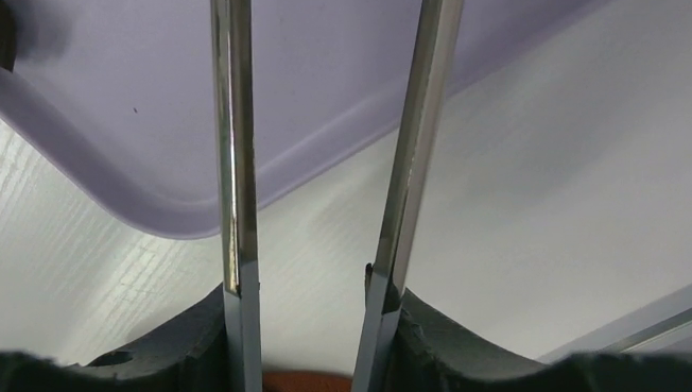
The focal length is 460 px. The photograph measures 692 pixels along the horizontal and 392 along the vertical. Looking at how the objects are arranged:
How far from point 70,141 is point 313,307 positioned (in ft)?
0.390

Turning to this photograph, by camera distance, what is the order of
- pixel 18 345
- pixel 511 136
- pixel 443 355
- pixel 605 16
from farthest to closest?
1. pixel 18 345
2. pixel 511 136
3. pixel 605 16
4. pixel 443 355

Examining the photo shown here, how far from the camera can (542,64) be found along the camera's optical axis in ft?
0.458

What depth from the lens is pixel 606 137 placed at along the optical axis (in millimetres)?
151

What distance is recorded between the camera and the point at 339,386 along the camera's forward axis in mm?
228

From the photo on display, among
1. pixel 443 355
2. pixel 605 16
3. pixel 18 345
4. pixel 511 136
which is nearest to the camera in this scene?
pixel 443 355

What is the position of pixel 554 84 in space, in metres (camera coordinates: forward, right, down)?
(0.143, 0.062, -0.033)

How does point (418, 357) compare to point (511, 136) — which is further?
point (511, 136)

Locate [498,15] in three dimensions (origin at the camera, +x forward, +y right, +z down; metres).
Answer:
(0.131, 0.042, -0.049)

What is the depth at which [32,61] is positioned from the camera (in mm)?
145

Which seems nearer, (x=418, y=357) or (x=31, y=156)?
(x=418, y=357)

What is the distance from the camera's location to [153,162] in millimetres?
164

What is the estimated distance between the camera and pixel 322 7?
0.133m

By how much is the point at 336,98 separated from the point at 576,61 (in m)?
0.071

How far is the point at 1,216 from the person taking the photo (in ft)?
0.616

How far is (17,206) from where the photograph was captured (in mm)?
184

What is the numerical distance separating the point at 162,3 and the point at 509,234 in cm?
14.1

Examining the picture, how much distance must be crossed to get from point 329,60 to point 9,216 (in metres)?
0.156

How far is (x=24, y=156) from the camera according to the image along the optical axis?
170 mm

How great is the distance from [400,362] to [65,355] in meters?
0.240

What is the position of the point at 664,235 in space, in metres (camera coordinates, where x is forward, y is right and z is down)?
(0.171, 0.114, 0.014)

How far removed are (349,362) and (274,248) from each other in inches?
3.14

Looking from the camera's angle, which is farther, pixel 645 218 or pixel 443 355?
pixel 645 218
